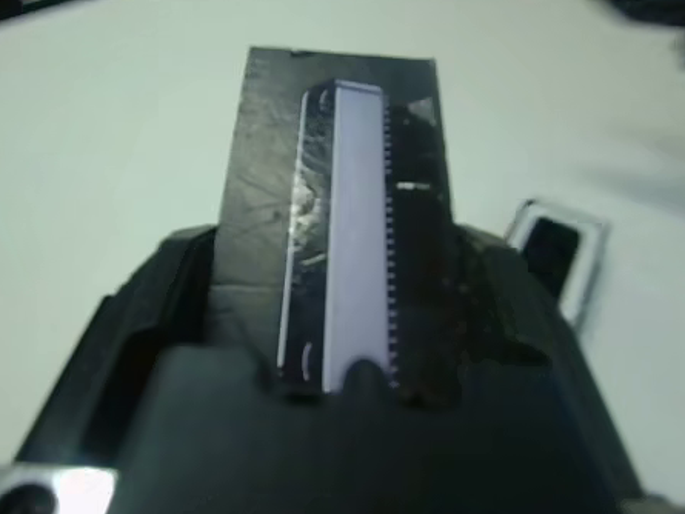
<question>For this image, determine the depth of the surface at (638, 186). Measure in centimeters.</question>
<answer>34.6 centimeters</answer>
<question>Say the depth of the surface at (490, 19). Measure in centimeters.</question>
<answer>58.3 centimeters</answer>
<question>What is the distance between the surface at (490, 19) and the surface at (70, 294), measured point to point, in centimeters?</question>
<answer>57.2 centimeters</answer>
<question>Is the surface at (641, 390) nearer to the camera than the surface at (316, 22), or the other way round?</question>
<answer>The surface at (641, 390)</answer>
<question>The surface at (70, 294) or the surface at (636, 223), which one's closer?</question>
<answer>The surface at (70, 294)</answer>
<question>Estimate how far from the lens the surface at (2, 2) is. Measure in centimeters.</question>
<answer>191.8 centimeters</answer>
